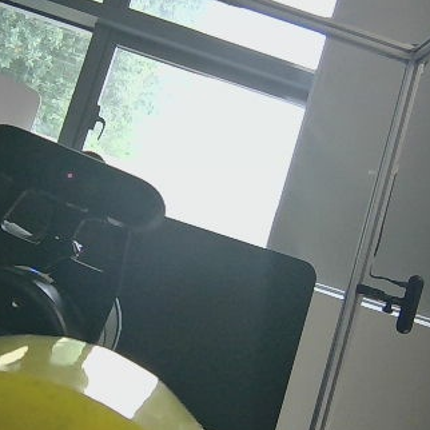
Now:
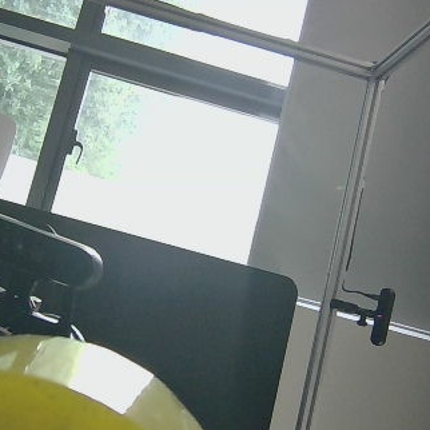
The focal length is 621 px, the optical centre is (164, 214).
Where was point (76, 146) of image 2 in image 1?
[99, 122]
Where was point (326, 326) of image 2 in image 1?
[351, 311]
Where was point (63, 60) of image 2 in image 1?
[89, 35]
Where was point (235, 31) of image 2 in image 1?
[271, 6]
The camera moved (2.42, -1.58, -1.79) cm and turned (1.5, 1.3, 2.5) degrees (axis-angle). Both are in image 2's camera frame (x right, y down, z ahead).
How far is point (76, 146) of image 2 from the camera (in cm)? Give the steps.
Same point in image 1: (99, 122)
Lens distortion: small
Without the rotation = (99, 122) rotated by (-1.5, -1.3, -2.5) degrees = (81, 142)
Disparity in x = 81 - 76 = 5 px, too small to triangulate
Depth by eye ≈ 269.2 cm
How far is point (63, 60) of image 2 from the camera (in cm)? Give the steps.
Same point in image 1: (89, 35)
Lens distortion: small
Without the rotation = (89, 35) rotated by (-1.5, -1.3, -2.5) degrees = (68, 56)
Disparity in x = 68 - 63 = 5 px, too small to triangulate
Depth by eye ≈ 275.6 cm
